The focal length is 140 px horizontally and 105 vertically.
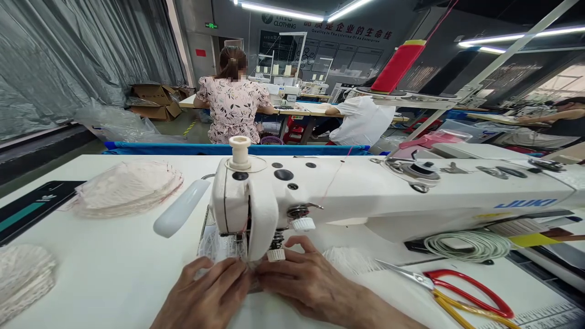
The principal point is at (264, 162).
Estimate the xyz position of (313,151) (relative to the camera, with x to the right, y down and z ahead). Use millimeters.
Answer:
(225, -70, 660)

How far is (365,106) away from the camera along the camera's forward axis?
104.8cm

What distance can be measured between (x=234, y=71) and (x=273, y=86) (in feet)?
1.712

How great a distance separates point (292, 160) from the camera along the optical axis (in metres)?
0.149

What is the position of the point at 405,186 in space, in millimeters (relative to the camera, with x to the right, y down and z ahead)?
(131, 30, 133)

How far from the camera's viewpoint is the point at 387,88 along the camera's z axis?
331 millimetres

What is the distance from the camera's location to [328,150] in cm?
68.3

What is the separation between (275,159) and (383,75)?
0.384 m

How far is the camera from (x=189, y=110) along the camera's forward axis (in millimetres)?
2948

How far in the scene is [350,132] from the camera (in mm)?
1216

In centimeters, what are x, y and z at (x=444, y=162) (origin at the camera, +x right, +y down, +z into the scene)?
(22.8, 0.0, 18.1)

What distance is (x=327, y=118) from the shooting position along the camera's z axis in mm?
1537

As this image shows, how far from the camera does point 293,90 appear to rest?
4.046ft

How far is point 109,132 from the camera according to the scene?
1004 millimetres
